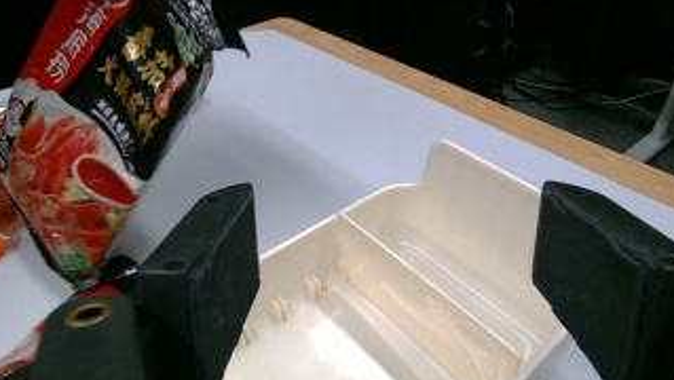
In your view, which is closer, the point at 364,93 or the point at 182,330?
the point at 182,330

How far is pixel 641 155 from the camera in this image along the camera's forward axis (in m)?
1.440

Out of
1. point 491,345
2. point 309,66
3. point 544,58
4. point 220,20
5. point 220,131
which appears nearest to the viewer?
point 491,345

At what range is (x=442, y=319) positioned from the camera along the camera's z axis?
0.751ft

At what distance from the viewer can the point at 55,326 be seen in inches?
2.45

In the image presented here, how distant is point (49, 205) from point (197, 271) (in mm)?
284

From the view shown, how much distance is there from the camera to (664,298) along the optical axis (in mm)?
63

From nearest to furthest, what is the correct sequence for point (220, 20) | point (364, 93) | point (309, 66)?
point (220, 20) → point (364, 93) → point (309, 66)

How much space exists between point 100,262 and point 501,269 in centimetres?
25.2

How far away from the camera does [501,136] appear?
433mm

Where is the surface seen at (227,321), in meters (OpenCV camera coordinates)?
(-0.018, 0.022, 0.079)

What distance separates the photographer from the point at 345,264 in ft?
0.965

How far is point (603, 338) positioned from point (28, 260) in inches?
14.60

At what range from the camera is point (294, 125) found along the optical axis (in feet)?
1.517

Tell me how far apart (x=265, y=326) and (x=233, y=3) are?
134.4 cm

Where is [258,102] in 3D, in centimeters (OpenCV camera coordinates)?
(-8.4, -9.5, 50.0)

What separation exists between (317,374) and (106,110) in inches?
7.92

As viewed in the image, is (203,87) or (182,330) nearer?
(182,330)

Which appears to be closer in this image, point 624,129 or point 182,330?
point 182,330

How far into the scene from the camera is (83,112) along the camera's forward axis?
291mm

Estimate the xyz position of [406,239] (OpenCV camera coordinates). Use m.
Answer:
(0.049, 0.035, 0.322)

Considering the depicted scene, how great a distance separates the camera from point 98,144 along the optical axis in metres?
0.287

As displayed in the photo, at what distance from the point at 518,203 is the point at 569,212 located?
16.8cm
